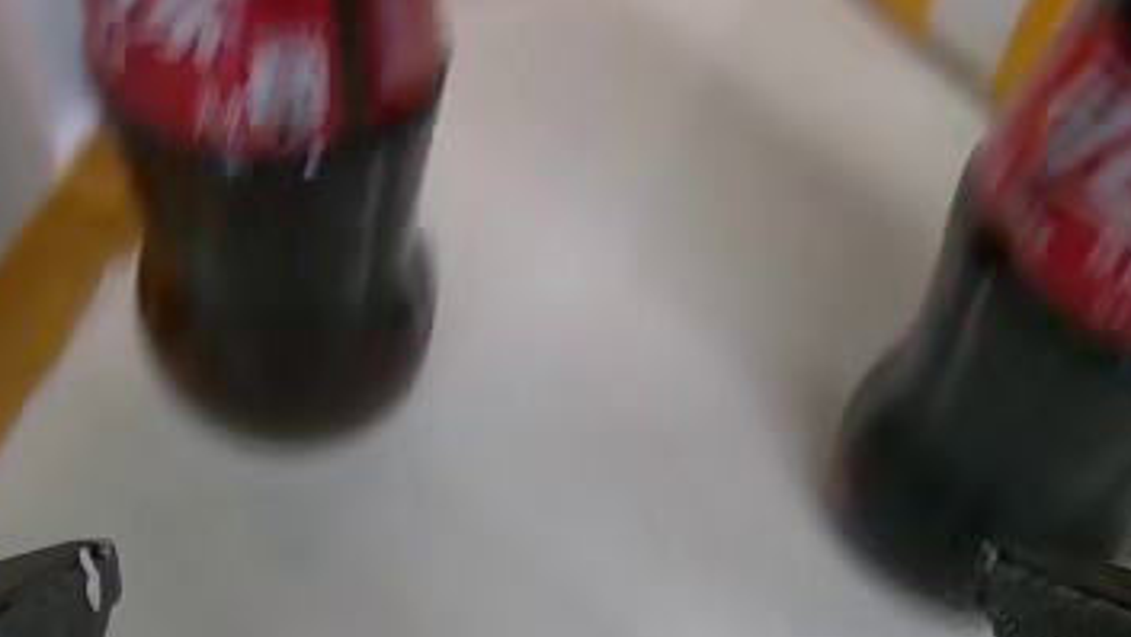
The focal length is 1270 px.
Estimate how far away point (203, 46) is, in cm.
17.0
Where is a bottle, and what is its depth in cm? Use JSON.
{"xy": [264, 33], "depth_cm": 16.8}
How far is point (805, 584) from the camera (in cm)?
23.1
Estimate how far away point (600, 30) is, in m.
0.321
